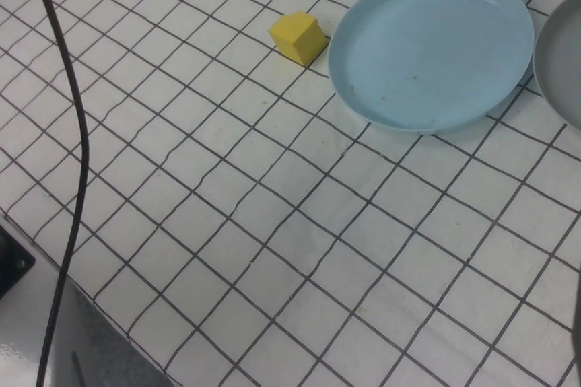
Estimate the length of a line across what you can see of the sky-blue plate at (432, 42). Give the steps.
Real size ≈ 18.5 cm
Edge pixels: (331, 79), (532, 26)
Size in the image = √((532 − 331)² + (79 − 26)²) = 208 px
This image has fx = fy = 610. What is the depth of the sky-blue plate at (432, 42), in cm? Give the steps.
Depth = focal length × real size ÷ size in the image = 610 × 18.5 ÷ 208 = 54.3 cm
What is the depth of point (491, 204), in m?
0.472
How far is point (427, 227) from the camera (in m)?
0.475
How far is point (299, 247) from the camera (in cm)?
49.0
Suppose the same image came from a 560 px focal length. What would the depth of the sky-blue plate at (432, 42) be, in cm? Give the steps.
Depth = focal length × real size ÷ size in the image = 560 × 18.5 ÷ 208 = 49.8 cm
